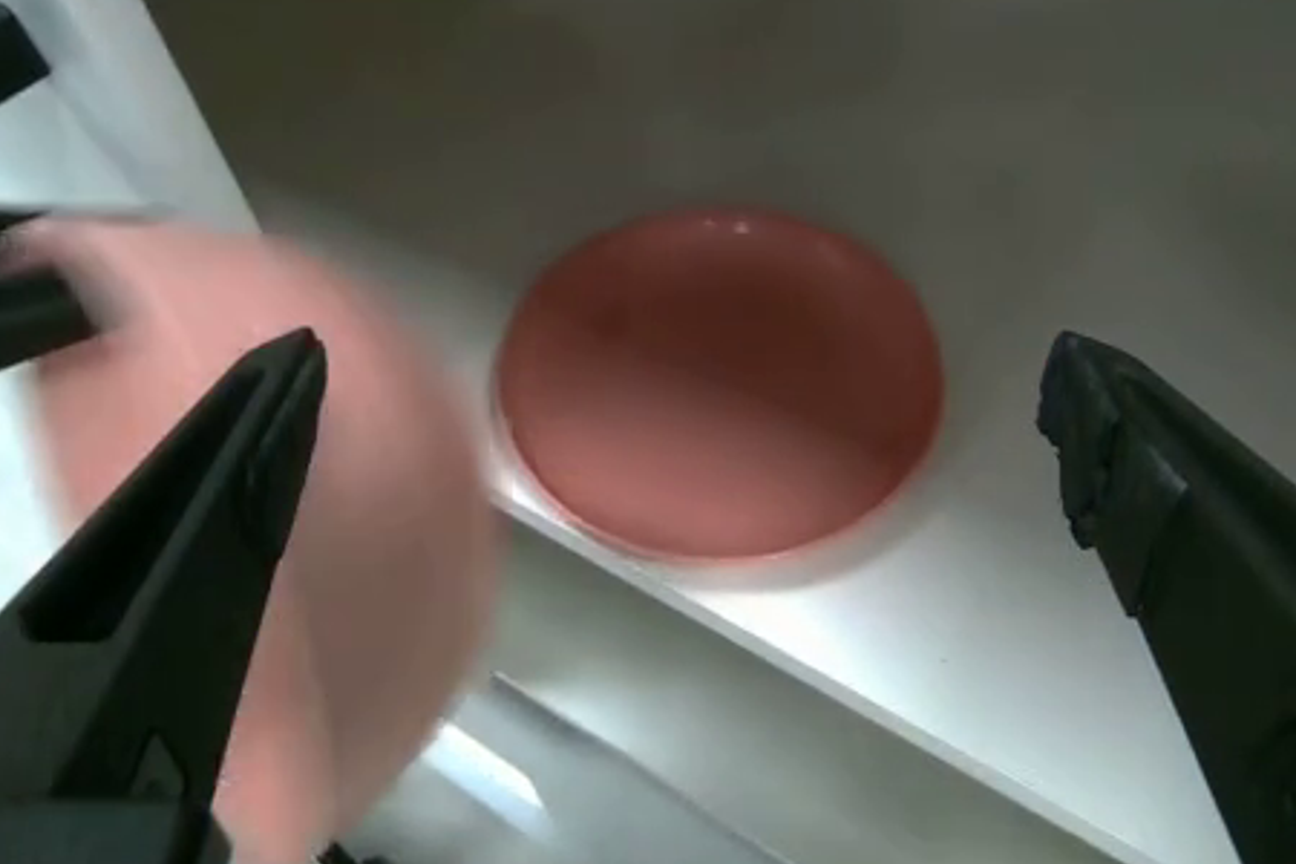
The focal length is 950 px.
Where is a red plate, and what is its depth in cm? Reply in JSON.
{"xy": [721, 355], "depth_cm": 36.0}
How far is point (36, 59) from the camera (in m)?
0.25
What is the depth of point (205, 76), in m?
0.53
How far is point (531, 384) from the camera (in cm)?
36.2
